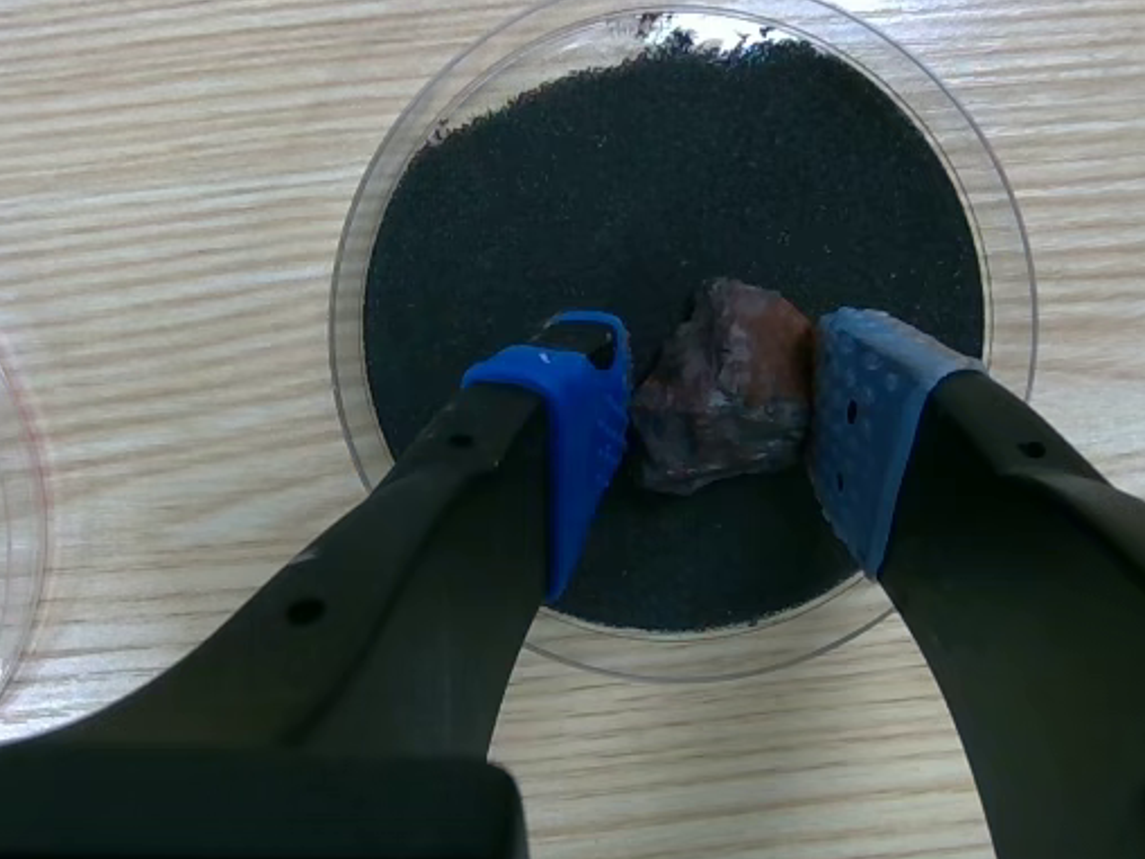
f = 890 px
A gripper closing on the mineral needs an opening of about 3 centimetres.
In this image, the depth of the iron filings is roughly 12 centimetres.
